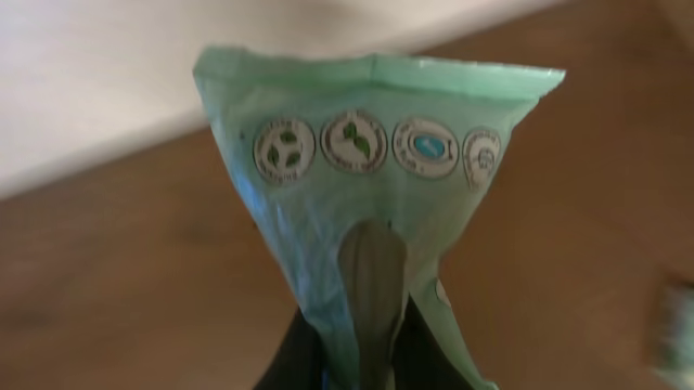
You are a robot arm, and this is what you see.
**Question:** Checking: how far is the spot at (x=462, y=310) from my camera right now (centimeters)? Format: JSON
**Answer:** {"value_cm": 29.5}

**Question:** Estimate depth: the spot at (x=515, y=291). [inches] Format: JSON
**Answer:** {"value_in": 11.9}

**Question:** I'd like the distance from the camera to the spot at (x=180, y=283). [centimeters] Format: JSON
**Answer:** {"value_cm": 28.4}

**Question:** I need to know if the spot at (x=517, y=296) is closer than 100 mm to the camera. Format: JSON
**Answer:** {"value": false}

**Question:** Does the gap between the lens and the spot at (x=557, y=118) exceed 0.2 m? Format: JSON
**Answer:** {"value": true}

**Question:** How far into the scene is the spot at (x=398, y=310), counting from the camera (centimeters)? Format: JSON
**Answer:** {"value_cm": 7.7}

